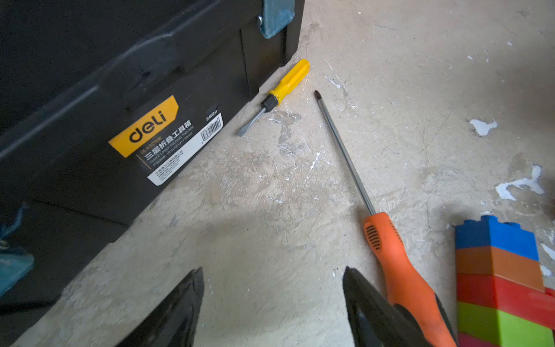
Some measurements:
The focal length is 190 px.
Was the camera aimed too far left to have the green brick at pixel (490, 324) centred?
yes

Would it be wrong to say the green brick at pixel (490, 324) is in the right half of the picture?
no

